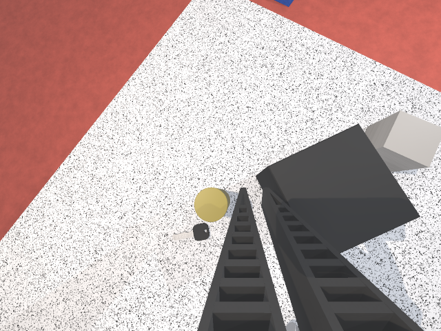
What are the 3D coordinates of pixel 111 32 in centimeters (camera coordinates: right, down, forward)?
(-79.7, -96.8, 122.6)

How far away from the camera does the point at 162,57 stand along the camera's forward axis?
260mm

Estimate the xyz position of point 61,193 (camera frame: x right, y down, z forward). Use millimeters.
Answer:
(-227, 41, 240)

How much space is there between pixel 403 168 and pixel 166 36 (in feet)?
1.185

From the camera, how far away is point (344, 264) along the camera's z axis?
6.9 centimetres

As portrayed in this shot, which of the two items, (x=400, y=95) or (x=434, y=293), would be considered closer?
(x=434, y=293)

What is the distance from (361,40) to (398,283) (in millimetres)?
1417

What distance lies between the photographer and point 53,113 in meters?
1.165

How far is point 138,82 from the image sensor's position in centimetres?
25.7

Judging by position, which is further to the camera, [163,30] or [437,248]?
[163,30]

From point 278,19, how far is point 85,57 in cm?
153.8

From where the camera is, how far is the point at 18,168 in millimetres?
1123

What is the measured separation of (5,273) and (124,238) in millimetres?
175

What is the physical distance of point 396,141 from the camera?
169 mm

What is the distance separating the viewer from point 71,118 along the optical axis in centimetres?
114.6

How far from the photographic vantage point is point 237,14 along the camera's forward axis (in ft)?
0.852

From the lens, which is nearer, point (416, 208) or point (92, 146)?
point (416, 208)
